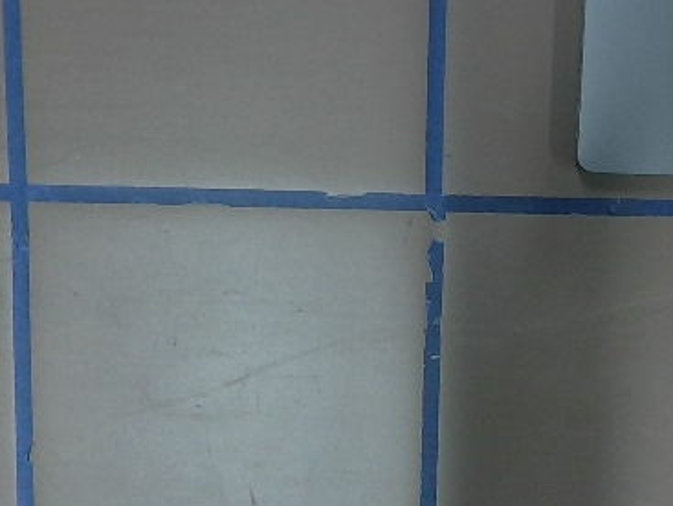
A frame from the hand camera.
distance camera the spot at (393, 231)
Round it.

The spot at (393, 231) sits about 50 cm away.

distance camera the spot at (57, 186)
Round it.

The spot at (57, 186) sits about 51 cm away.

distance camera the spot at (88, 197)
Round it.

The spot at (88, 197) sits about 51 cm away.

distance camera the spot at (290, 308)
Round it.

The spot at (290, 308) sits about 50 cm away.

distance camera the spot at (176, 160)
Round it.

The spot at (176, 160) sits about 50 cm away.

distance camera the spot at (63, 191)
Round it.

The spot at (63, 191) sits about 51 cm away.

